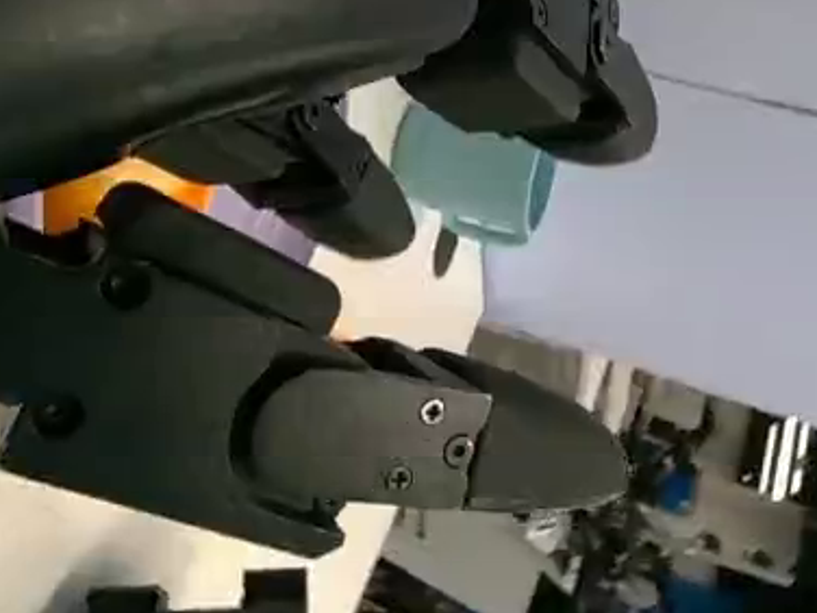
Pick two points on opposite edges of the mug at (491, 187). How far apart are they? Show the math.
Physical span ~ 10.6 cm
Edges: (395, 155), (547, 206)
Span in pixels = sqrt((547 - 395)**2 + (206 - 155)**2) = 160 px
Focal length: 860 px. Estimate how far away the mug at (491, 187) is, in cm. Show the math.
Depth = focal length * physical span / span in pixels = 860 * 10.6 / 160 = 57.0 cm
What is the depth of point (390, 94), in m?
0.532
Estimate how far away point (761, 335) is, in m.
0.766
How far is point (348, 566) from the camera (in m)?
0.686
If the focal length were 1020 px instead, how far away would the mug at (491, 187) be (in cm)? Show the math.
Depth = focal length * physical span / span in pixels = 1020 * 10.6 / 160 = 67.6 cm
